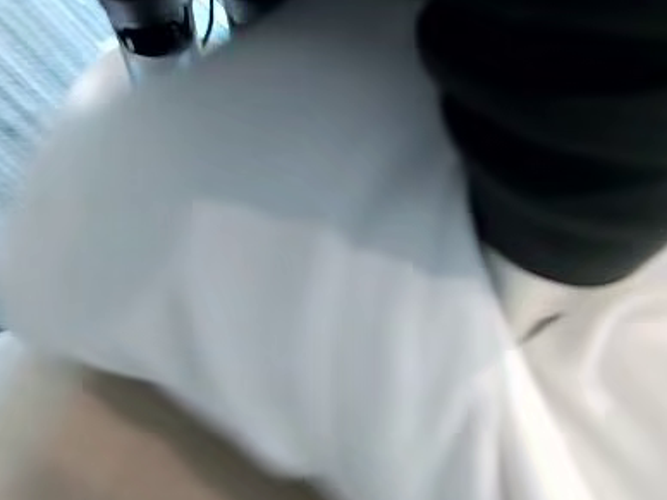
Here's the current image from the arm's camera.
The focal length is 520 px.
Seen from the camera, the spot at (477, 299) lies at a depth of 9 centimetres.
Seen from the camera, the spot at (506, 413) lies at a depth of 9 centimetres.
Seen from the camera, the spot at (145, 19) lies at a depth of 10 centimetres.
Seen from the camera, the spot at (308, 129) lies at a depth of 9 centimetres.
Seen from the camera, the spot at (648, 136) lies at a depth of 6 centimetres.
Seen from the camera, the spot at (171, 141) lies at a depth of 10 centimetres.
